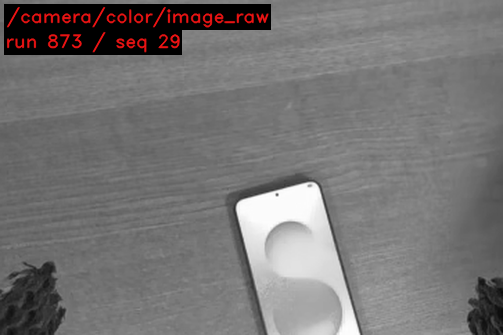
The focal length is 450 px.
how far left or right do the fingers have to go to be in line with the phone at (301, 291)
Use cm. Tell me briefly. Around 2.2 centimetres to the right.
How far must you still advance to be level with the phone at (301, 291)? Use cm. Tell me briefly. About 20.0 centimetres along the axis.
